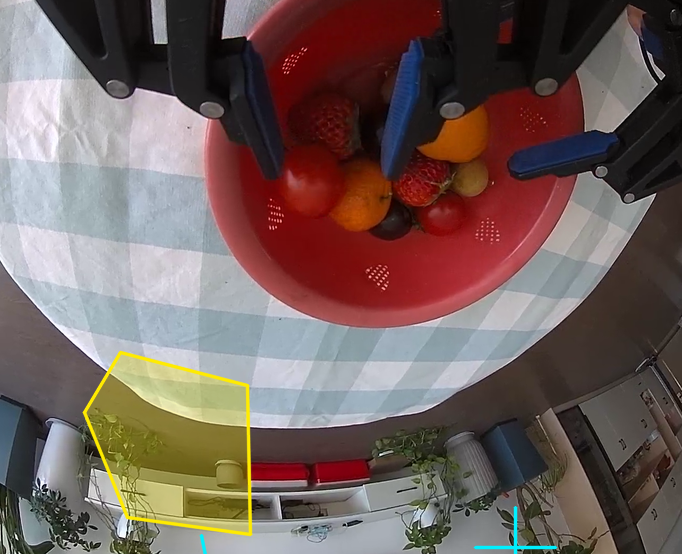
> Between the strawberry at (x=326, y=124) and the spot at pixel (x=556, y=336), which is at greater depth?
spot at pixel (x=556, y=336)
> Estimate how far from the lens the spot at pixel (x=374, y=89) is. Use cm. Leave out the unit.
15.5
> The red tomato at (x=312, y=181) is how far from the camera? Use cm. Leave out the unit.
14.4
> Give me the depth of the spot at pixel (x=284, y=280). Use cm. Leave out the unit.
16.3
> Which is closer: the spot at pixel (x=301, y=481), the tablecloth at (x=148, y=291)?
tablecloth at (x=148, y=291)
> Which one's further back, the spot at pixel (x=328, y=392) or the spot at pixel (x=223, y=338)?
spot at pixel (x=328, y=392)
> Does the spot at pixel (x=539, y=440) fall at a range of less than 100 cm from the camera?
No
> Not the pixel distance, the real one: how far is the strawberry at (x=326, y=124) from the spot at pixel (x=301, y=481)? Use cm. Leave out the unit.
197.0
